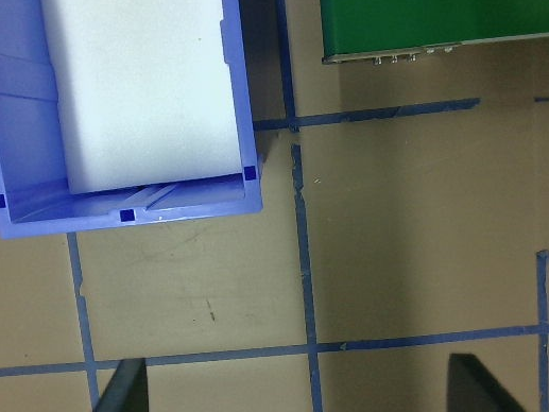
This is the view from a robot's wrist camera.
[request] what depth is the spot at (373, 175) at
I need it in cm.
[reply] Estimated at 49.6 cm.
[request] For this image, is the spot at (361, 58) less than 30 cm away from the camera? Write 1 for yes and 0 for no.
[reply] 0
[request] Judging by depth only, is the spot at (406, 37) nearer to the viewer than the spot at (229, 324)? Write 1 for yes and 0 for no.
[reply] 1
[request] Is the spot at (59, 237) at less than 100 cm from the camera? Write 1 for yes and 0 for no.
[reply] 1
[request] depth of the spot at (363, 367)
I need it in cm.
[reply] Looks like 53.1 cm.
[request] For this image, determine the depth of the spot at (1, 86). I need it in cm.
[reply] It's 36.4 cm away.
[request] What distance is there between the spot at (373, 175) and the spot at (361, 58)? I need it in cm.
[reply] It's about 12.5 cm.
